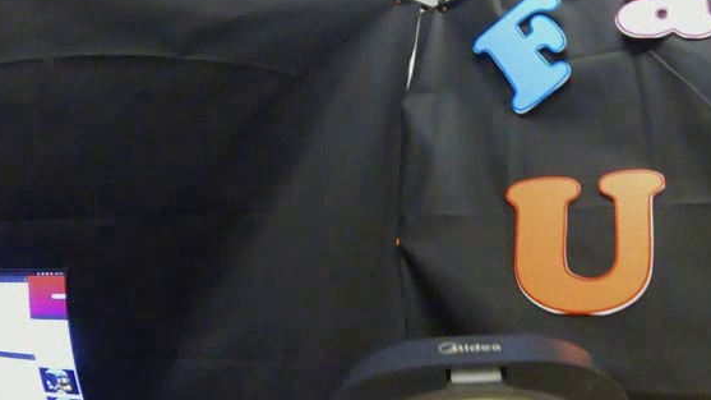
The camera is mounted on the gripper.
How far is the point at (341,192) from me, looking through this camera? Its depth is about 87.6 cm.
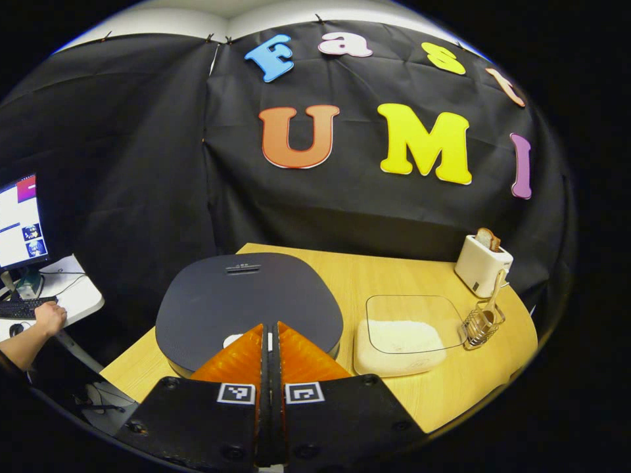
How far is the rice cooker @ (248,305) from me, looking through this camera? Its depth is about 18.7 cm.
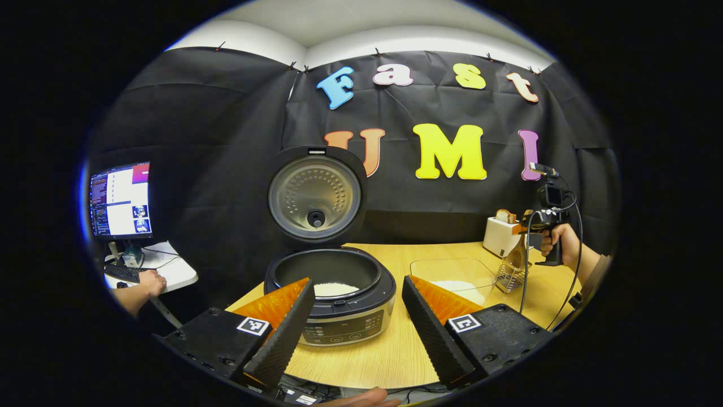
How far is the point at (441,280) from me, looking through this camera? Its depth is about 40.7 cm.
